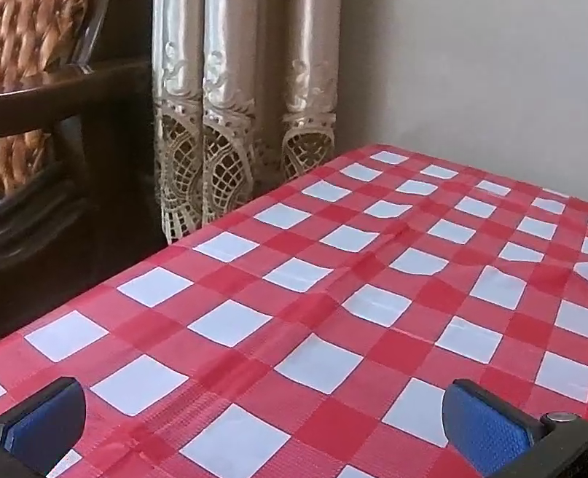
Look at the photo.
From where the picture was taken, the surface at (396,82) is about 24.5 in away.
The camera is separated from the surface at (495,121) by 22.5 in.
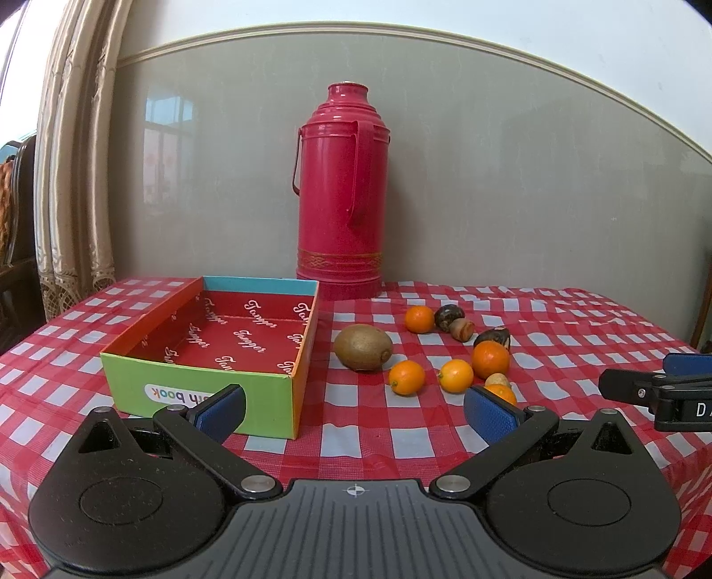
From where the picture was taken, the surface at (611,171) is about 24.2 in away.
The camera is separated from the surface at (540,297) by 24.9 in.
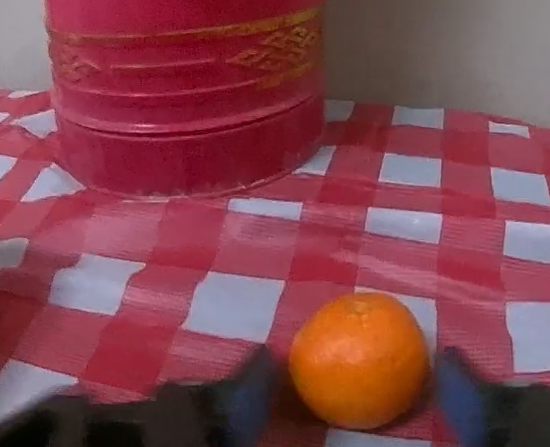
From where the picture was taken, the surface at (171,246) is about 8.9 in away.
The camera is separated from the surface at (302,195) by 10.3 in.
